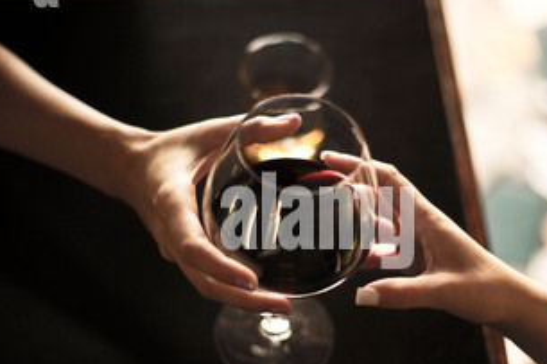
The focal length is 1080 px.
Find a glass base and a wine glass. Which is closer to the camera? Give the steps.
Glass base: at (275, 343), depth ~ 72.0 cm
Wine glass: at (289, 232), depth ~ 61.2 cm
Depths: 61.2 < 72.0
Answer: wine glass
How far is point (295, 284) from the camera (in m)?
0.63
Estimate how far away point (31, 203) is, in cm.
73.8
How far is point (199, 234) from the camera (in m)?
0.64
